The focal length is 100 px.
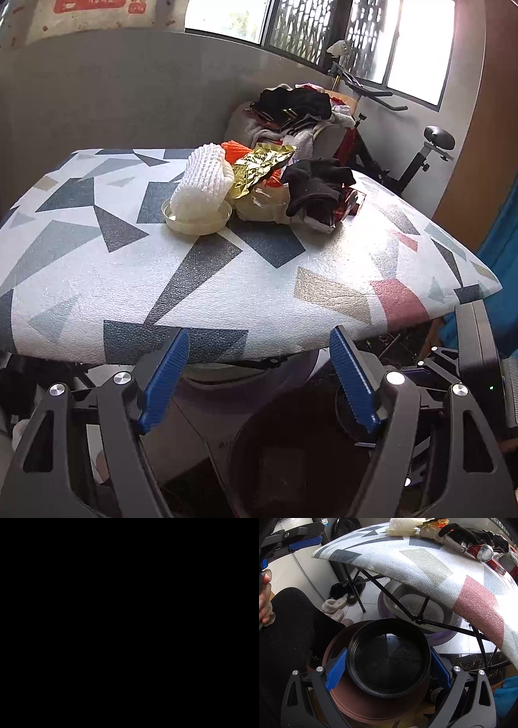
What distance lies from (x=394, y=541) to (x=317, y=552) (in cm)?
32.8

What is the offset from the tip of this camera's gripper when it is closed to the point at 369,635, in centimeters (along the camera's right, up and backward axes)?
(-2.6, 1.8, 0.0)

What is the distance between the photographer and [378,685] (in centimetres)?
9.9

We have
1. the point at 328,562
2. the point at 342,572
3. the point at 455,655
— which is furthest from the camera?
the point at 342,572

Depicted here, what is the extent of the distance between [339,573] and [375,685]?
961mm

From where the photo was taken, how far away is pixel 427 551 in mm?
129

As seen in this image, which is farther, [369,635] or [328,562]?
[328,562]

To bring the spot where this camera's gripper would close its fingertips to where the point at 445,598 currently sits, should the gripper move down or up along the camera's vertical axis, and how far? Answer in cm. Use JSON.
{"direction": "up", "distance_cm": 6.1}

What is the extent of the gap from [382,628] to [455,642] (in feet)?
1.98

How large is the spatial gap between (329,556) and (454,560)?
274 millimetres

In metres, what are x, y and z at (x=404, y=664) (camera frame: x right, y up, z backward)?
(0.018, -0.052, -0.111)

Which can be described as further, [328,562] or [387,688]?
[328,562]

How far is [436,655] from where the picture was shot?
0.299 ft

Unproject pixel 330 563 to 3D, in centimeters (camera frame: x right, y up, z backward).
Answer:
(-51.9, 52.4, -65.8)

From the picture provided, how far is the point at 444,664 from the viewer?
0.08 m

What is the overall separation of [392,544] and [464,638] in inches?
26.68

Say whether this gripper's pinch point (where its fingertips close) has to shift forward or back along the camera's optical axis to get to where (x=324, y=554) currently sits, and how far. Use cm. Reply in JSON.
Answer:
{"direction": "forward", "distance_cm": 7.0}

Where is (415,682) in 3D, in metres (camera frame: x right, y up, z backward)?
(0.028, -0.064, -0.087)

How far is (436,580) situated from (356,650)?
0.13m

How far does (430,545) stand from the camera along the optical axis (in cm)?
14.5

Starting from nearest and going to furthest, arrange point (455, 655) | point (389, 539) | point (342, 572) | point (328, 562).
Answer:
point (389, 539) < point (455, 655) < point (328, 562) < point (342, 572)

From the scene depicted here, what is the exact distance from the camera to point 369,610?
691 mm

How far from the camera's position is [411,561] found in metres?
0.11

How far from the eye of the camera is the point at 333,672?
7.1 cm

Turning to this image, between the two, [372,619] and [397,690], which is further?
[372,619]

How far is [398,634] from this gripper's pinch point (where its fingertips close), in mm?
24

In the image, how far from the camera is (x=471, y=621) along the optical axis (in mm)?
77
